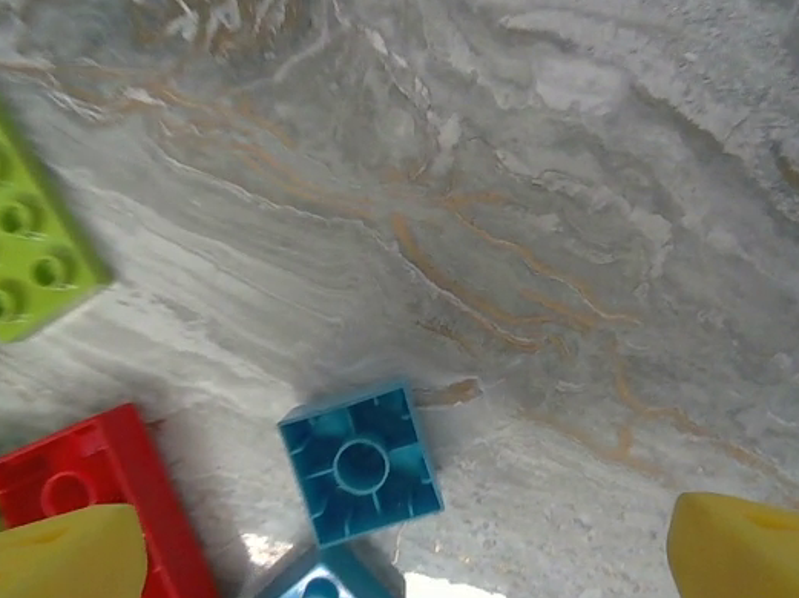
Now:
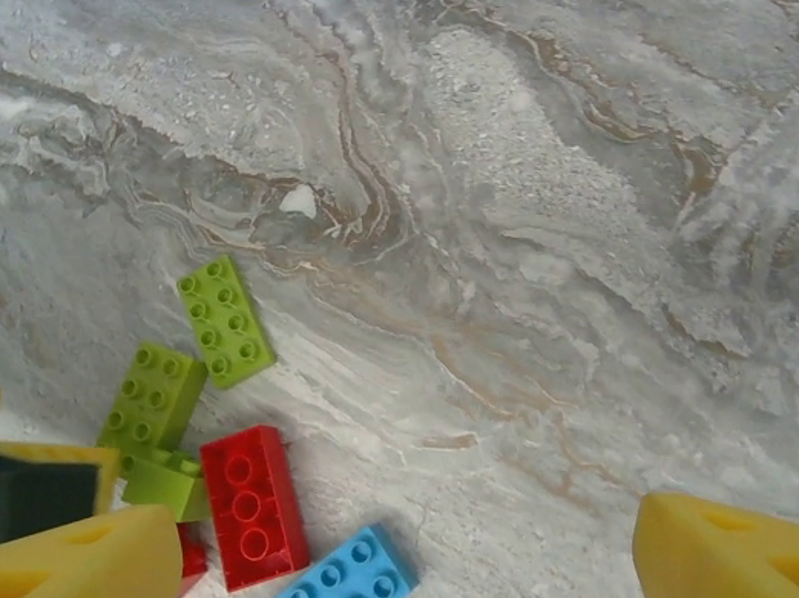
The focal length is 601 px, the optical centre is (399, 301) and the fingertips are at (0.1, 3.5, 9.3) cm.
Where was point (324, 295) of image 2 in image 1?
[183, 152]
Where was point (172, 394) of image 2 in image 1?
out of view
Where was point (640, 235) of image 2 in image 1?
[738, 19]
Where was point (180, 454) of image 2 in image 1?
out of view
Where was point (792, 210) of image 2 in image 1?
out of view
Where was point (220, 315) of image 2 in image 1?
out of view
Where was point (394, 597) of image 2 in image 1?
out of view
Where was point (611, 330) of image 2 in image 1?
[690, 190]
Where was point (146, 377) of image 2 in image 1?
out of view
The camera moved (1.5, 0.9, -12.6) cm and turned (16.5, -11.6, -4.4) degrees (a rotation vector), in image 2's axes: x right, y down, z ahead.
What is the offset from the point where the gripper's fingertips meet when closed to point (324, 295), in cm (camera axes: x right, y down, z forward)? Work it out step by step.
In image 1: (183, 152)
Lens distortion: small
Without the rotation = (183, 152) rotated by (-16.5, 11.6, 4.4) degrees = (322, 321)
Disparity in y = 321 - 295 = 26 px
Pixels from centre = 321 - 301 = 20 px
Depth = (focal length × move down - pixels from centre × move ahead) / disparity = (601 × 0.9 - 20 × (-12.6)) / 26 = (540.9 - (-252)) / 26 = 792.9 / 26 = 30.5 cm
Right of the camera = (x - centre x) × depth / focal length = (324 - 399) × 30.5 / 601 = -3.8 cm
Down from the camera = (y - centre y) × depth / focal length = (295 - 301) × 30.5 / 601 = -0.3 cm
Offset = (right, down, depth) - fingertips = (-3.8, -0.3, 30.5) - (0.1, 3.5, 9.3) = (-3.9, -3.8, 21.2) cm
Is that point where the fingertips would close? no
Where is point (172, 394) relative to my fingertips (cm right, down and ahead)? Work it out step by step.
In image 1: out of view, so can't triangulate
Estimated depth ≈ 28.6 cm
Right of the camera = (x - centre x) × depth / focal length = (172 - 399) × 28.6 / 601 = -10.8 cm
Down from the camera = (y - centre y) × depth / focal length = (394 - 301) × 28.6 / 601 = 4.4 cm
Offset = (right, down, depth) - fingertips = (-10.8, 4.4, 28.6) - (0.1, 3.5, 9.3) = (-10.9, 0.9, 19.3) cm
Is that point where the fingertips would close? no
